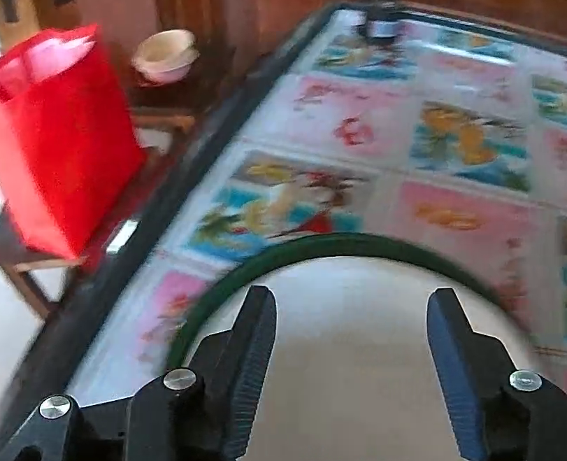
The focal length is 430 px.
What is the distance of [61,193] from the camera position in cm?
57.4

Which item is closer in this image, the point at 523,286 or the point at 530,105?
the point at 523,286

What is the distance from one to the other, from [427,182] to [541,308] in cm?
14.8

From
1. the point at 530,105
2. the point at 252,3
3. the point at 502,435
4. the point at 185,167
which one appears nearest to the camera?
the point at 502,435

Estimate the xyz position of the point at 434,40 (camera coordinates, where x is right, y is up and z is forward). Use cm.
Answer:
(21.7, 27.9, 56.2)

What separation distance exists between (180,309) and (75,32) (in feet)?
1.79

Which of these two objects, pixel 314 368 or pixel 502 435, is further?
pixel 314 368

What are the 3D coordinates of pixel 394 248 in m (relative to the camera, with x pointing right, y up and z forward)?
(0.054, -0.009, 0.206)

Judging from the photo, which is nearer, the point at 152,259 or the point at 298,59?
the point at 152,259

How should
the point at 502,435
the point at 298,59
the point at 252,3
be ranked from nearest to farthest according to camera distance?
the point at 502,435
the point at 298,59
the point at 252,3

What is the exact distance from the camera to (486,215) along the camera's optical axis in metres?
0.33

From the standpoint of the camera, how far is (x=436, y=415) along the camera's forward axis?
174 millimetres

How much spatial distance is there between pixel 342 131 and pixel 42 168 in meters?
0.41

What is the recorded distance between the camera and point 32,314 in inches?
43.28

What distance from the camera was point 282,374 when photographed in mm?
182

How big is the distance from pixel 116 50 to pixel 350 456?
1629 mm

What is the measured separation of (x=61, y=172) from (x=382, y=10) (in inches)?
19.77

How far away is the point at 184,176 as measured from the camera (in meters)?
0.36

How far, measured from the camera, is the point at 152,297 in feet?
0.95

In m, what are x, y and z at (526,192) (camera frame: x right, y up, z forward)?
(0.217, 0.032, 0.342)

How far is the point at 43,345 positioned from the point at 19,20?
202.9 cm

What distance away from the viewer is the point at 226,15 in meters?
1.39

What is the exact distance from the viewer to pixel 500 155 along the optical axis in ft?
1.24
